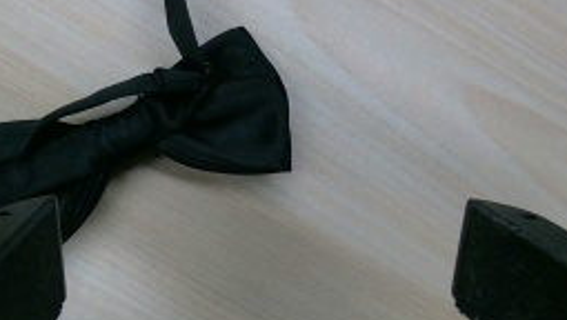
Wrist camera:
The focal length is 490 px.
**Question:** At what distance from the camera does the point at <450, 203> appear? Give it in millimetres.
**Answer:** That's 173 mm.

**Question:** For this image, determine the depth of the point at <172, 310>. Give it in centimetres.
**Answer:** 15 cm from the camera.

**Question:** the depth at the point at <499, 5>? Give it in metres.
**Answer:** I'd say 0.18 m.

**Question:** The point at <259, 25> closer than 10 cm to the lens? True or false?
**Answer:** False

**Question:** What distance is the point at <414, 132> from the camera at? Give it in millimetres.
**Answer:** It's about 171 mm away.

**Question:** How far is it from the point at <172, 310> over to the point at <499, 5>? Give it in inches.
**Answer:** About 6 in, straight-line.

